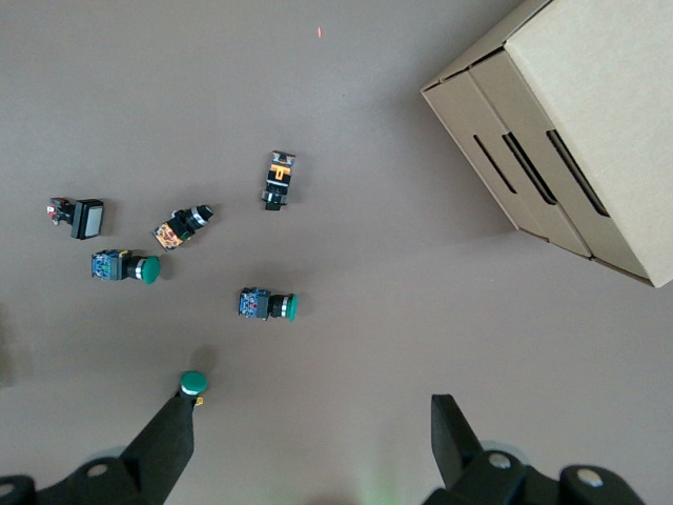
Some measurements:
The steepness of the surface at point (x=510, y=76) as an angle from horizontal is 89 degrees.
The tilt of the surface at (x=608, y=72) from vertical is 89 degrees.
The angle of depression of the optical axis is 75 degrees.
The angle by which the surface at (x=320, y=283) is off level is 0 degrees.
